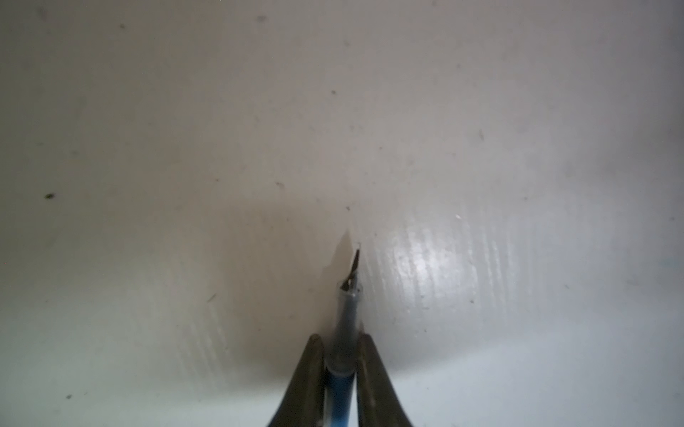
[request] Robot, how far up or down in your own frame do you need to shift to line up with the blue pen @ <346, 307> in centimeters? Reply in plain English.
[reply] 1.4 centimetres up in the tool frame.
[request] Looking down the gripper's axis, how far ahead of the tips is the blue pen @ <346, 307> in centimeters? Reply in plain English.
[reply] That'd be 0.8 centimetres.
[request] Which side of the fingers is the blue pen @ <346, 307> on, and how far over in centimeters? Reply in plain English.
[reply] It comes to 0.3 centimetres to the right.
